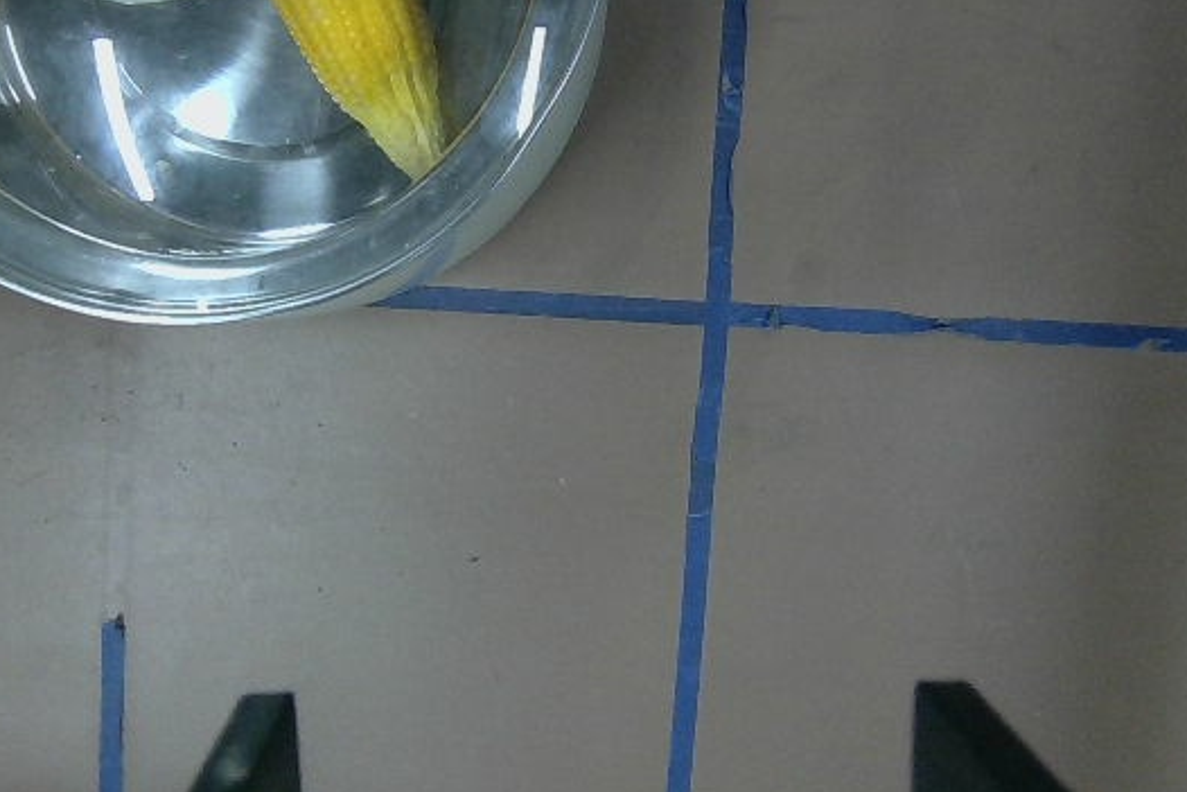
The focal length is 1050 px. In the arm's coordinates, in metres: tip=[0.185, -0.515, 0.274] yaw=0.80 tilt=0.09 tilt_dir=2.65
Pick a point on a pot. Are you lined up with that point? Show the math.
Pot: pixel (540, 134)
Going straight down, the gripper lands at: (570, 456)
Error right in the image ≈ -0.008 m
Error up in the image ≈ 0.111 m
Image right, in the arm's axes = (cos(yaw), sin(yaw)) = (cos(0.80), sin(0.80)) = (0.697, 0.717)
Image up, in the arm's axes = (-sin(yaw), cos(yaw)) = (-0.717, 0.697)
Move = error right · image right + error up · image up = -0.008 · (0.697, 0.717) + 0.111 · (-0.717, 0.697) = (-0.085, 0.072) m
Goal = tip + move = (0.185, -0.515) + (-0.085, 0.072) = (0.100, -0.443) m
Distance to move = √((-0.085)² + 0.072²) = 0.111 m
Lined up (within 0.02 m)? 0.111 ≥ 0.02, so no
